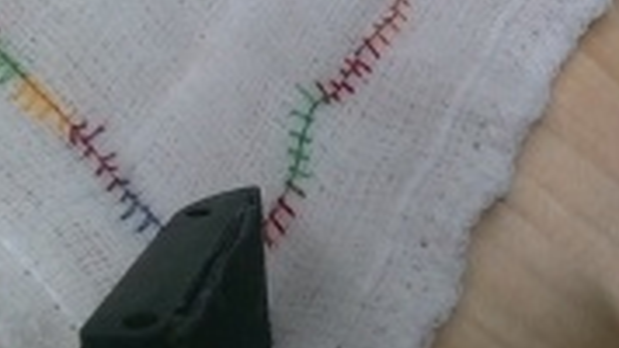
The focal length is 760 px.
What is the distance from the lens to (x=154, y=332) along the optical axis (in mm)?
66

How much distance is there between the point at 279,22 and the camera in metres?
0.127

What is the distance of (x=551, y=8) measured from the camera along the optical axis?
127mm

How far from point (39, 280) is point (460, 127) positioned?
61mm

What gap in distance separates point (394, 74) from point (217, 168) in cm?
2.9

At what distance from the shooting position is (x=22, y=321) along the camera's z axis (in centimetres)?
10.3

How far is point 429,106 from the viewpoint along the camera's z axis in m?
0.104

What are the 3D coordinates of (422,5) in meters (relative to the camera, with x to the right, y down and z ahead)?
(0.019, -0.029, 0.128)

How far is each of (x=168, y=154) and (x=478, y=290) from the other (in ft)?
0.163

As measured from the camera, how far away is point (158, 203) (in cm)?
10.0

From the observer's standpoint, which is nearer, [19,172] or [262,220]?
[262,220]

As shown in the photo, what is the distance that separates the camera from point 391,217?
97 mm

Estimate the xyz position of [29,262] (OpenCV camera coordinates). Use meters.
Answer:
(-0.039, 0.013, 0.112)

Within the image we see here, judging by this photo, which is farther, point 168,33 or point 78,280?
point 168,33

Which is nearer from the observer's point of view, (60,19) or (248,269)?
(248,269)

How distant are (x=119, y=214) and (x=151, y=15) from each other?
4.2 cm

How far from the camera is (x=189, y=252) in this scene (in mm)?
80

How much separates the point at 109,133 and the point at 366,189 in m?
0.045

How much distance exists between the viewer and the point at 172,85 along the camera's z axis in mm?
124

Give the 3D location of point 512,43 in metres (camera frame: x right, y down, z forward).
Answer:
(0.034, -0.022, 0.124)

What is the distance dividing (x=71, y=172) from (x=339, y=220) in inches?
1.77
